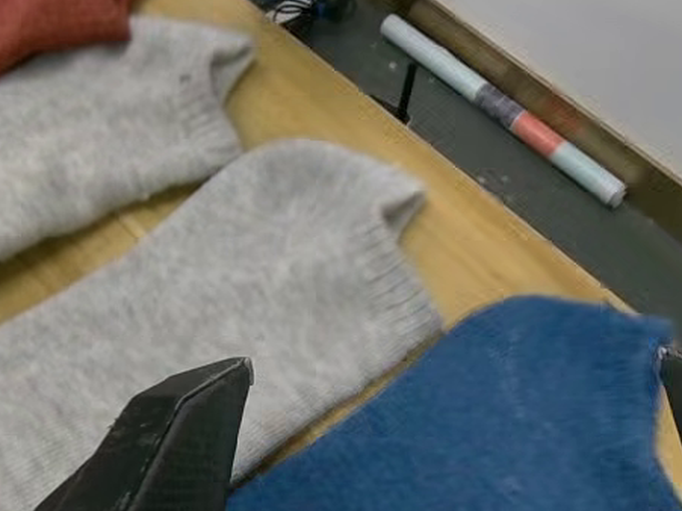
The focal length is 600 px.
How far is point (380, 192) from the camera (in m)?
0.200
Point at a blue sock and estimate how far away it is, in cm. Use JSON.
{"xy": [484, 510], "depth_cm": 15.9}
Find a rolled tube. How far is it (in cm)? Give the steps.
Position in the image: (505, 109)
Edges: (383, 20), (622, 199)
Size in pixels = √((622 - 383)² + (199 - 20)²) = 299 px
Real size ≈ 56.9 cm
Distance from the camera = focal length · real size / size in pixels = 600 · 56.9 / 299 = 114.2 cm
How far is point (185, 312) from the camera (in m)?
0.177
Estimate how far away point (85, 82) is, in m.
0.210
